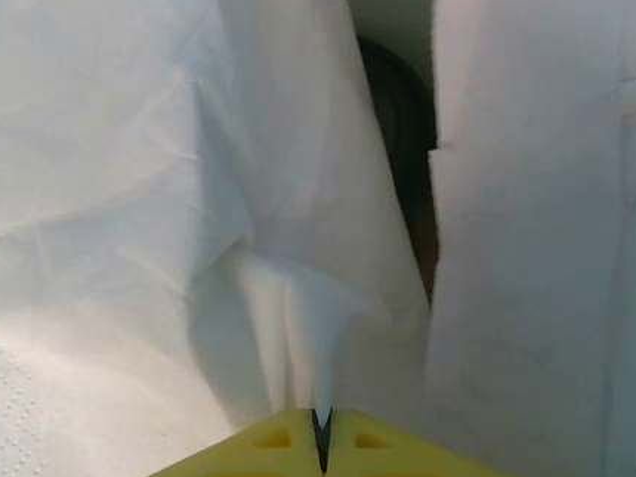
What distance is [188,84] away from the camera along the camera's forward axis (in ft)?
0.376

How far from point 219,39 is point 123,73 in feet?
0.071

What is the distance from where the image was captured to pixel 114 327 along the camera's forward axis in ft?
0.353

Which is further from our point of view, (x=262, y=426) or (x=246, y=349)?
(x=246, y=349)

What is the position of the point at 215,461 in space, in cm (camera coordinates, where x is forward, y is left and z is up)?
(7.4, 1.3, -2.8)

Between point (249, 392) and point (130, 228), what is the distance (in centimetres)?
3.8

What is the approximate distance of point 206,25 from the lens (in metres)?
0.118

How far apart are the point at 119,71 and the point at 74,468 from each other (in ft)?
0.262

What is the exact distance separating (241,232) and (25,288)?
1.73 inches

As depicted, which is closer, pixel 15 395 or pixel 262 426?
pixel 262 426

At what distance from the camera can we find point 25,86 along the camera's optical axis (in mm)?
121

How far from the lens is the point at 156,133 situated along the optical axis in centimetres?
11.5

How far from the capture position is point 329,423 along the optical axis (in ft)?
0.277

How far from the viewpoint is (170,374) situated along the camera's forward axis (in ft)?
0.344

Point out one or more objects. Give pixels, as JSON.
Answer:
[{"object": "takeout coffee", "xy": [395, 120]}]

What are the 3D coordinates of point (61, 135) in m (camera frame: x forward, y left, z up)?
(0.118, 0.053, 0.021)

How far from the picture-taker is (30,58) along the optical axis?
4.79 inches
